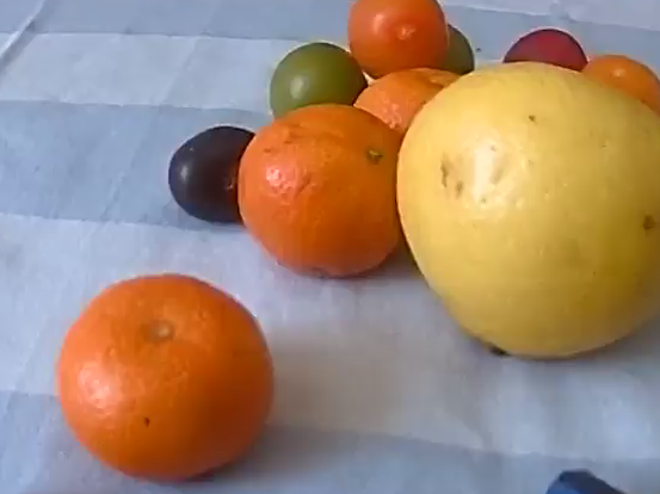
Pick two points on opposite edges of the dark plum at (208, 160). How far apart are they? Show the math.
Actual size ≈ 2.4 cm
Edges: (200, 219), (214, 126)
Size in pixels = sqrt((214 - 200)^2 + (219 - 126)^2) = 94 px
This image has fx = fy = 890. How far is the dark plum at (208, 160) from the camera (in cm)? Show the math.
Depth = focal length * actual size / size in pixels = 890 * 2.4 / 94 = 22.7 cm
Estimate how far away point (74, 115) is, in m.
0.272
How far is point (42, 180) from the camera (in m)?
0.241
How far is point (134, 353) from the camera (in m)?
0.150
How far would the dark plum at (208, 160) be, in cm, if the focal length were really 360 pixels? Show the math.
Depth = focal length * actual size / size in pixels = 360 * 2.4 / 94 = 9.2 cm
